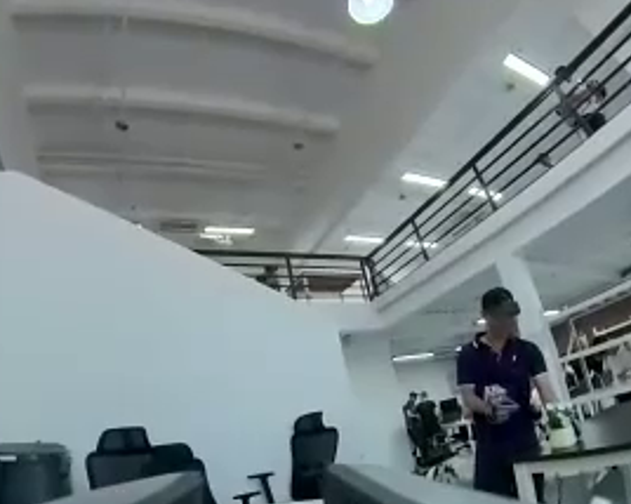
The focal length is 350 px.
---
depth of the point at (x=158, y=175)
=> 6.99 metres
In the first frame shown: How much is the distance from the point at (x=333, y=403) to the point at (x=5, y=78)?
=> 6.08 metres
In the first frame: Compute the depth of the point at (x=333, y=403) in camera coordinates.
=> 3.19 metres
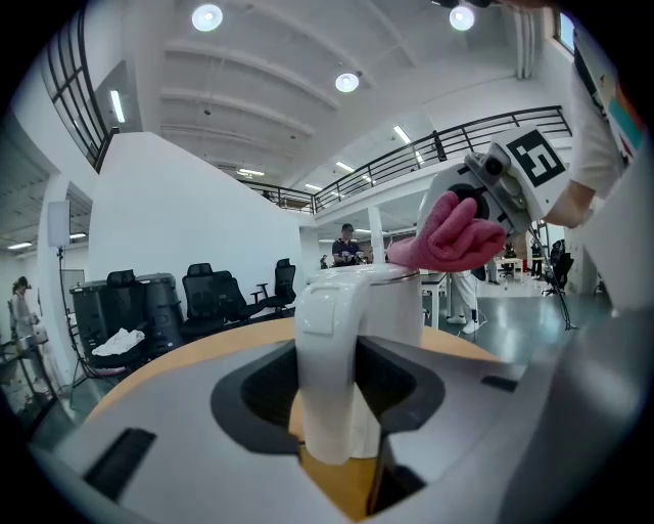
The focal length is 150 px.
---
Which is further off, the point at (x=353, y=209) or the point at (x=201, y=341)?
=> the point at (x=353, y=209)
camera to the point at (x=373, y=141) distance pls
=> 5.24 metres
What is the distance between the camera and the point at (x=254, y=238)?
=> 2.83 metres
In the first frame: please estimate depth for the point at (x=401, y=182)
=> 7.87 metres
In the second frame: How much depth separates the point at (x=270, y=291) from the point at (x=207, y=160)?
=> 2.24 metres
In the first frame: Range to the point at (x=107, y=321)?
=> 2.60 metres
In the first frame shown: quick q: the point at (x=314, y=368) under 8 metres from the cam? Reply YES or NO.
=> YES
